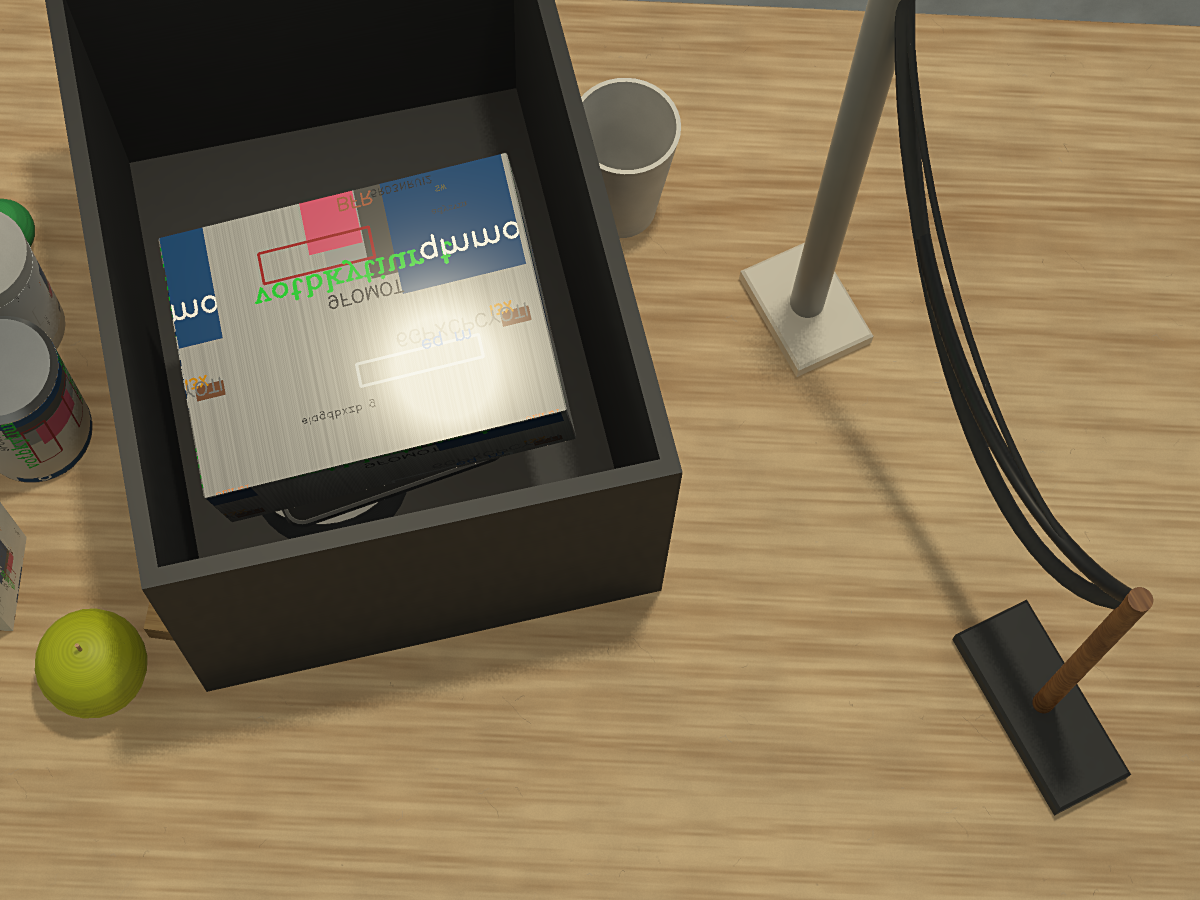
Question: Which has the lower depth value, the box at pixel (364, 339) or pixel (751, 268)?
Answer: The box at pixel (364, 339)

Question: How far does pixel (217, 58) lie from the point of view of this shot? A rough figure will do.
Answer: 1.3 m

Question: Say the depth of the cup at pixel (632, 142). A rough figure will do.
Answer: 1.4 m

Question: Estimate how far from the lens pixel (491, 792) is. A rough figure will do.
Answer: 1.3 m

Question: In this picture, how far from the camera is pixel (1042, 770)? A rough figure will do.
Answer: 1.3 m

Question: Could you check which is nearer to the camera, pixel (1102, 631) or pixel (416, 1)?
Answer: Pixel (1102, 631)

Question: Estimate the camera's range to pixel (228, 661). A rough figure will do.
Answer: 1.2 m

